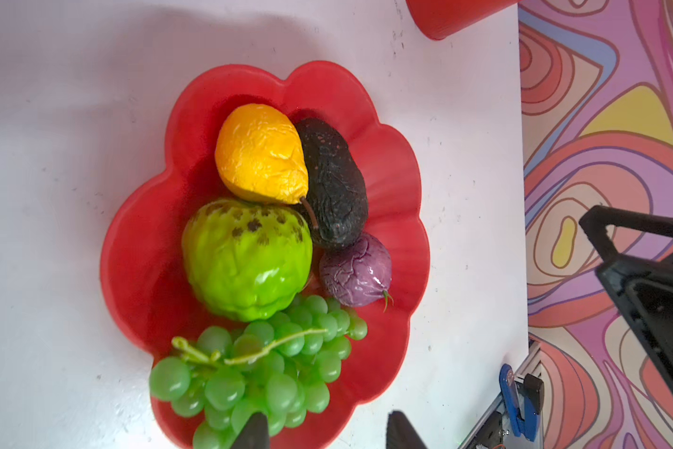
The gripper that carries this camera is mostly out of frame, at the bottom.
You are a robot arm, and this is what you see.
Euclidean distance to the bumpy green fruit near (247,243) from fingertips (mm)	99
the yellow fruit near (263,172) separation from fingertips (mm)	132
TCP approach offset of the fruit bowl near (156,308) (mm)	82
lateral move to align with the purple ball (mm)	right 24
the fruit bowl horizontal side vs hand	left
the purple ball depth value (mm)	246
